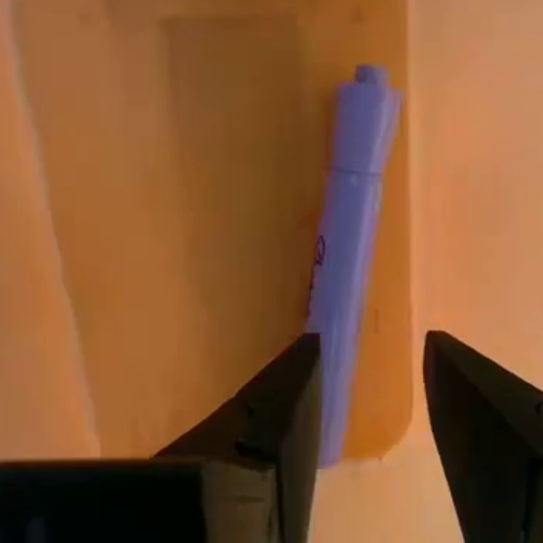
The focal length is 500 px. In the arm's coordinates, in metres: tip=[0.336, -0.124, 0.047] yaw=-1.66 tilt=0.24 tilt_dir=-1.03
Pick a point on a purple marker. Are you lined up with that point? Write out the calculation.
Purple marker: at (345, 253)
Where the gripper would land: (343, 303)
Gap right in the image ≈ 0.001 m
Gap up in the image ≈ 0.014 m
Image right, in the arm's axes = (cos(yaw), sin(yaw)) = (cos(-1.66), sin(-1.66)) = (-0.089, -0.996)
Image up, in the arm's axes = (-sin(yaw), cos(yaw)) = (0.996, -0.089)
Move = gap right * image right + gap up * image up = 0.001 * (-0.089, -0.996) + 0.014 * (0.996, -0.089) = (0.014, -0.002) m
Goal = tip + move = (0.336, -0.124) + (0.014, -0.002) = (0.350, -0.126) m
Distance to move = sqrt(0.014^2 + (-0.002)^2) = 0.014 m
Lined up (within 0.02 m)? 0.014 < 0.02, so yes
